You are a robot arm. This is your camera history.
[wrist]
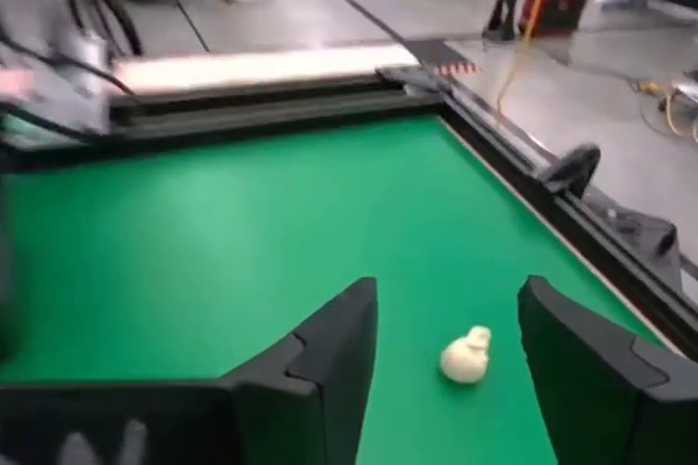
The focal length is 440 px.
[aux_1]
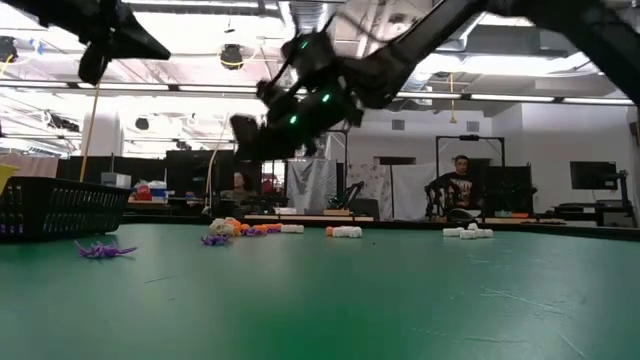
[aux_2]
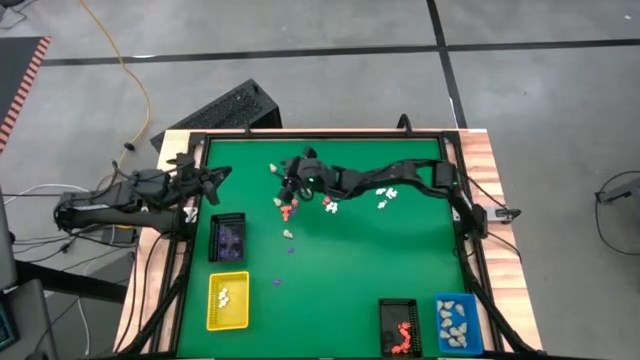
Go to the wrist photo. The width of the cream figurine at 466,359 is 25mm.
